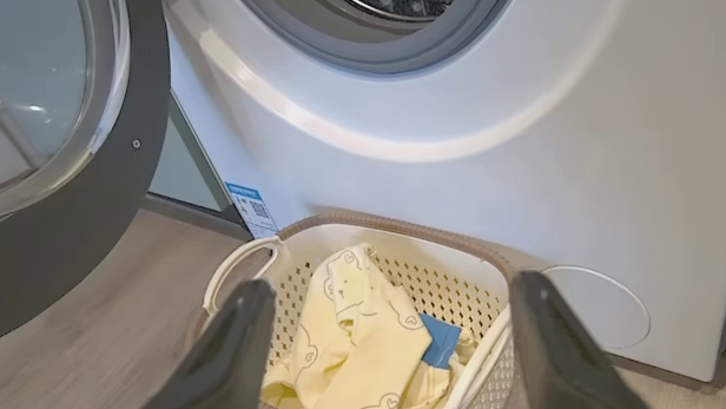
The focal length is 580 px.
- Is the spot at (331, 48) further back in the scene than the spot at (48, 342)? Write 1 for yes and 0 for no.
- 0
- Is the spot at (556, 192) further back in the scene than the spot at (628, 94)? Write 1 for yes and 0 for no.
- 1
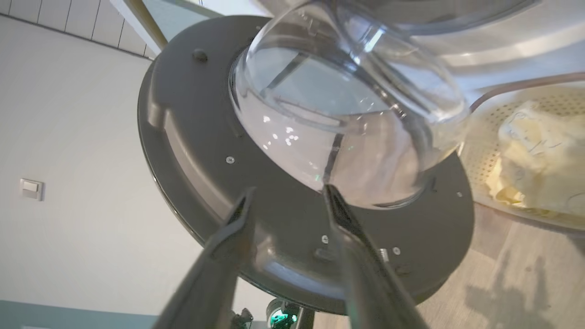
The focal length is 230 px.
- Is the spot at (491, 113) further back in the scene than the spot at (422, 21)? Write 1 for yes and 0 for no.
- 1
- Is the spot at (501, 192) further back in the scene than the spot at (444, 20)? Write 1 for yes and 0 for no.
- 1
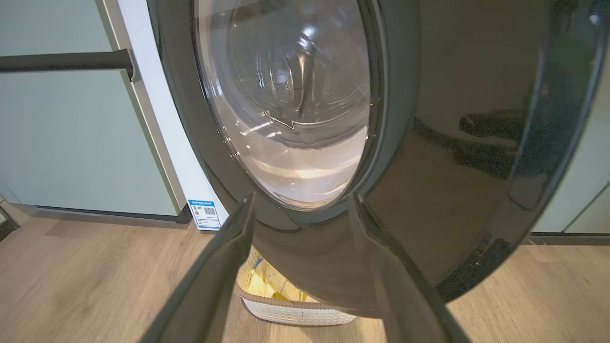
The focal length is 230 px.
- Is the spot at (113, 313) further back in the scene than the spot at (118, 232)? Write 1 for yes and 0 for no.
- 0
- Is the spot at (145, 289) further back in the scene than the spot at (60, 241)? Write 1 for yes and 0 for no.
- 0
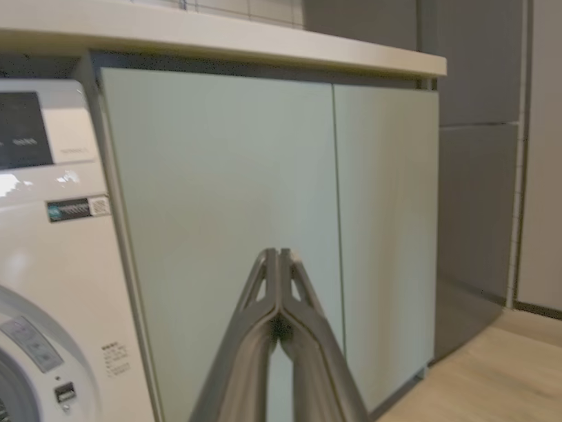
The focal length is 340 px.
- Is the spot at (503, 364) further back in the scene than the spot at (207, 113)? Write 1 for yes and 0 for no.
- 1
- Is the spot at (81, 91) further back in the scene than the spot at (379, 79)? Write 1 for yes and 0 for no.
- 0
